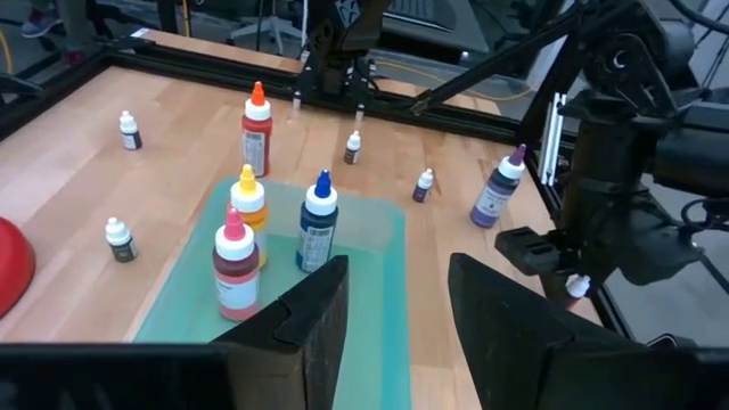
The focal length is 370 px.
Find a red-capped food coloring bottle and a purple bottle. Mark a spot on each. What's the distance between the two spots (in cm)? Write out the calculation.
Red-capped food coloring bottle: pixel (256, 114), depth ≈ 41.7 cm
Purple bottle: pixel (502, 182), depth ≈ 44.6 cm
Gap across the image ≈ 29.9 cm
Depth gap = 44.6 − 41.7 = 2.9 cm
Total distance = √(gap across the image² + depth gap²) = √(29.9² + 2.9²) = 30.0 cm
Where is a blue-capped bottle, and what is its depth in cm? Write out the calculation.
Position in the image: (320, 211)
Edge pixels: (301, 219), (335, 223)
Apparent span = √((335 − 301)² + (223 − 219)²) = 34 px
Actual span ≈ 3.1 cm
Distance = focal length × actual span / apparent span = 370 × 3.1 / 34 = 33.7 cm
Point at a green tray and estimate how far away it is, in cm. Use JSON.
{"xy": [183, 319], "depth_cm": 31.7}
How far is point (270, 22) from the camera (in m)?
3.135
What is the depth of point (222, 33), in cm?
293.3
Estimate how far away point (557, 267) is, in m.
0.341
